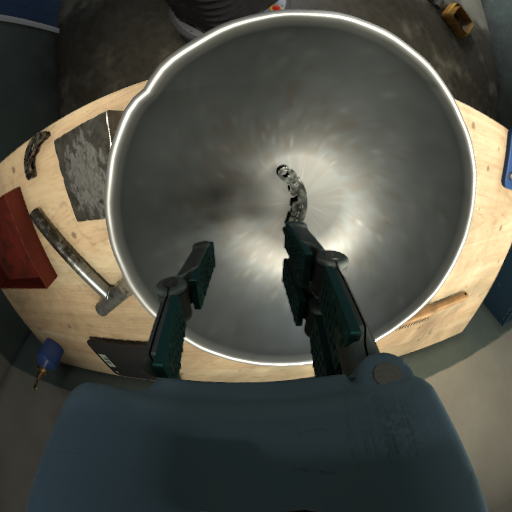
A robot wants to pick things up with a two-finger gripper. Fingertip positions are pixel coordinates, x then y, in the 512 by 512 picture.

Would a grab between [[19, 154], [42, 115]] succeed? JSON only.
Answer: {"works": false, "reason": "misses"}

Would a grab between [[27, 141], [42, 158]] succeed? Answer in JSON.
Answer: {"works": true}

